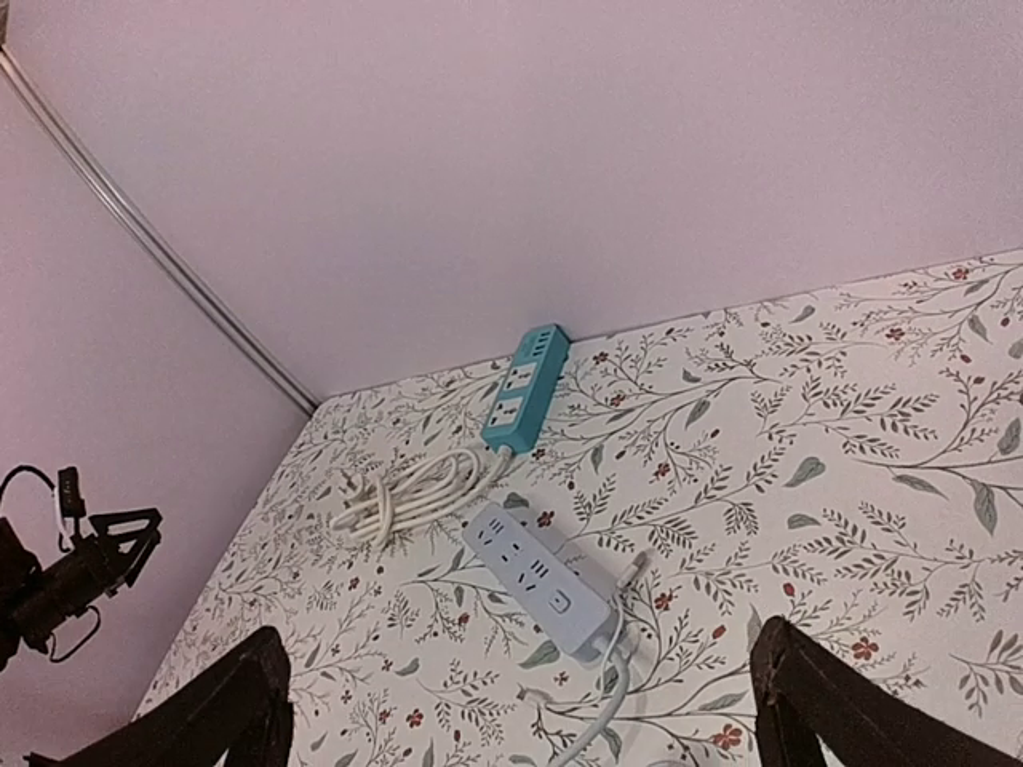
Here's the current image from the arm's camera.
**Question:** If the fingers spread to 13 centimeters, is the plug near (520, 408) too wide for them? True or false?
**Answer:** False.

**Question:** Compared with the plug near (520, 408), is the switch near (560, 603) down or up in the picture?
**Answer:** Down.

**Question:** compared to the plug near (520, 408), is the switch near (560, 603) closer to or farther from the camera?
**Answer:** Closer.

